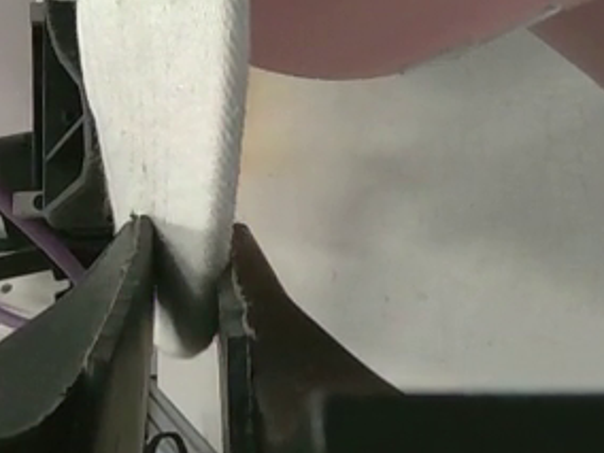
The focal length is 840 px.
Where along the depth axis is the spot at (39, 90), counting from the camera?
32.5 cm
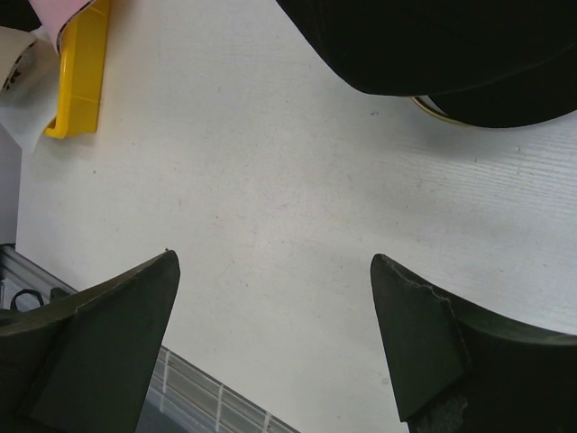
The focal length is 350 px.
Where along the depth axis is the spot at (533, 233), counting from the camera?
26.7 cm
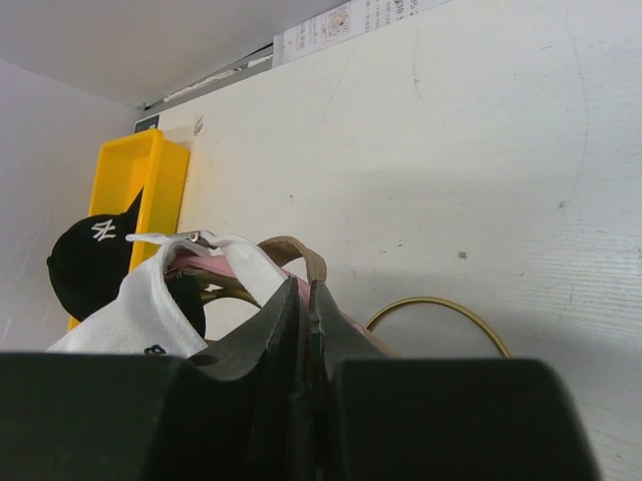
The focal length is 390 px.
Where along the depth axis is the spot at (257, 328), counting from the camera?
9.6 cm
